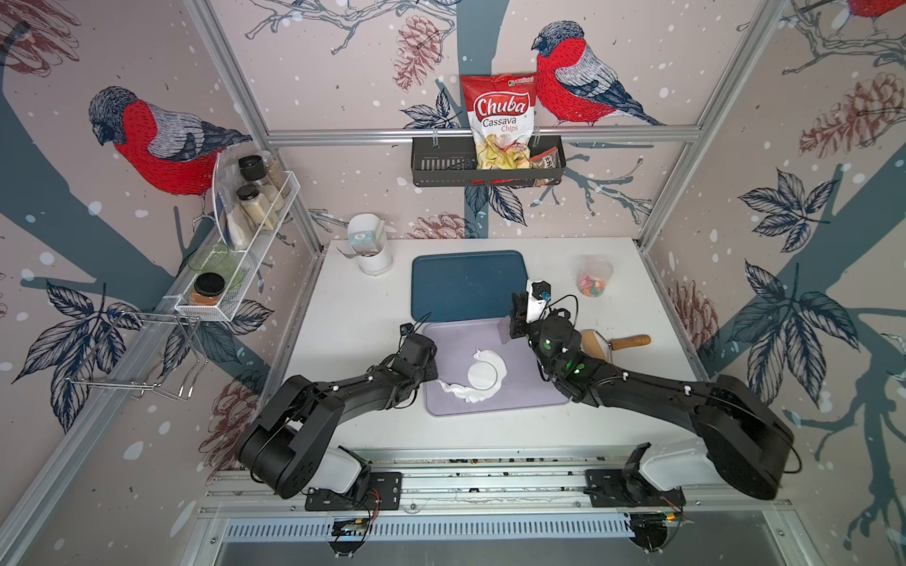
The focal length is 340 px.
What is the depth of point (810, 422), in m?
0.684
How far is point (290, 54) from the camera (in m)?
0.798
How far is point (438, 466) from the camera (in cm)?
78.9
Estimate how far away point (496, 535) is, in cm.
69.9
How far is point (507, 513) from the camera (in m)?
0.725
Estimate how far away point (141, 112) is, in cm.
62.2
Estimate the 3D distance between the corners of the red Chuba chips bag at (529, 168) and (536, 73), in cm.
21.2
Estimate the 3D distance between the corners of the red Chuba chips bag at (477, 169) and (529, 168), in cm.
13.4
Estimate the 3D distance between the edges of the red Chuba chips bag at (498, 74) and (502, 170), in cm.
21.8
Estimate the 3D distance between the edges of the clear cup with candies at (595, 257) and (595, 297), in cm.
12.8
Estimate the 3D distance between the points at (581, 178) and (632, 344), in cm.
53.6
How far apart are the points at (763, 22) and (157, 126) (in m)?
1.259
